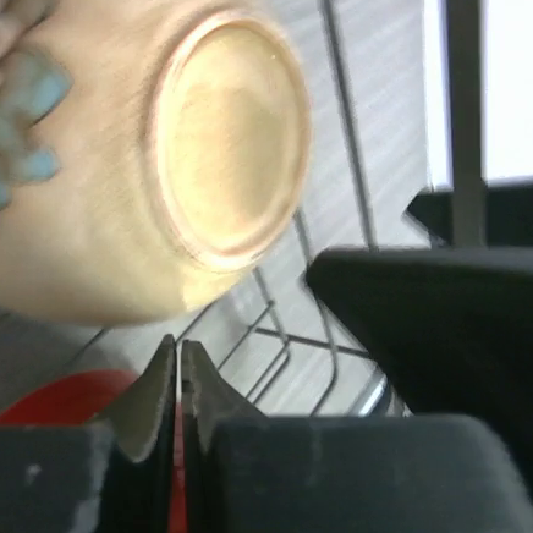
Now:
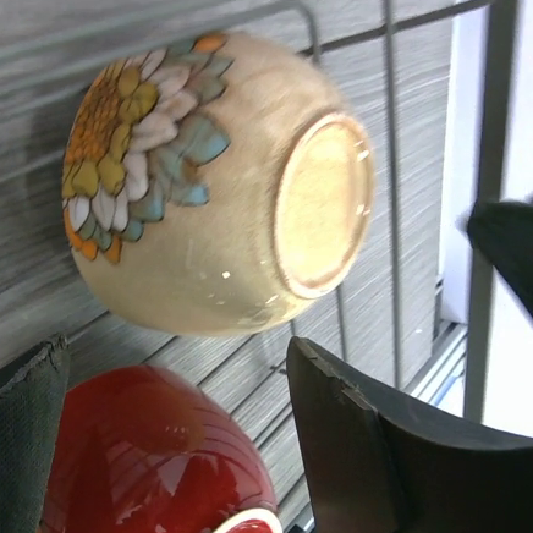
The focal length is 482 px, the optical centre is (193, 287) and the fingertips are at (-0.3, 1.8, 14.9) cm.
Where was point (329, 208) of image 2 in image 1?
[247, 146]
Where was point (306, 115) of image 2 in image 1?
[176, 23]
